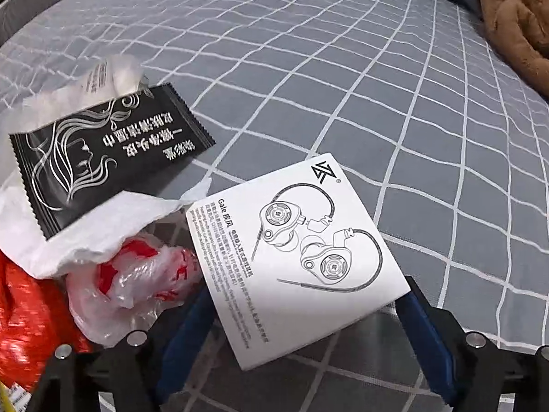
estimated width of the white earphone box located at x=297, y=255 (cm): 6.8
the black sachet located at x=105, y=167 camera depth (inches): 4.5
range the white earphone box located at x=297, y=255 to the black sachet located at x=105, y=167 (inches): 4.2
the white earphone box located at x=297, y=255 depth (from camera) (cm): 10.3
